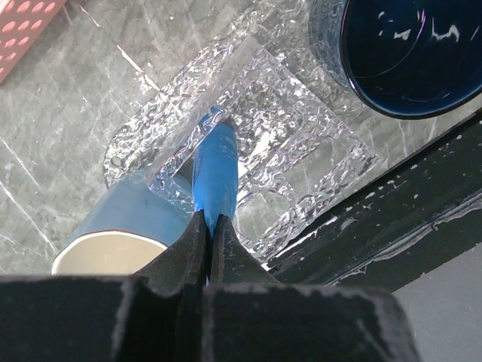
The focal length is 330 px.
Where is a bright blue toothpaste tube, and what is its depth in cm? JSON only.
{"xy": [215, 170], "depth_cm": 17.2}
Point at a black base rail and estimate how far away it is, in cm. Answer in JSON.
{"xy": [437, 188], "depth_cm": 28.6}
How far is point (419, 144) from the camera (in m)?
0.269
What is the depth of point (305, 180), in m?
0.282
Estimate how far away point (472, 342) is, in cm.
37.3
